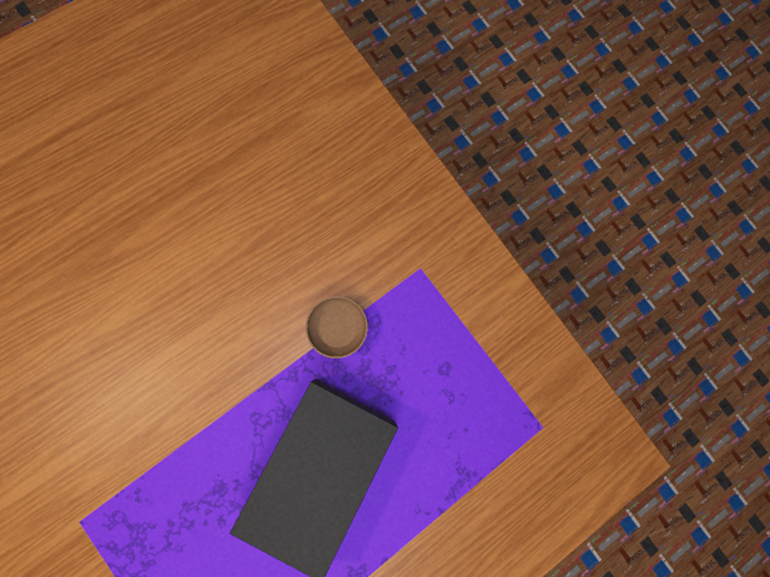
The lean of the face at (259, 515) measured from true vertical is 90 degrees.
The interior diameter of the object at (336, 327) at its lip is 3.4 in.
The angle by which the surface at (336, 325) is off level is 0 degrees.
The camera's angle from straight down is 9 degrees.
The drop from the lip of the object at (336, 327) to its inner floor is 0.9 in.
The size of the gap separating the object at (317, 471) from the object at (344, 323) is 1.5 in.
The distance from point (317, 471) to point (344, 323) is 8.3 in.
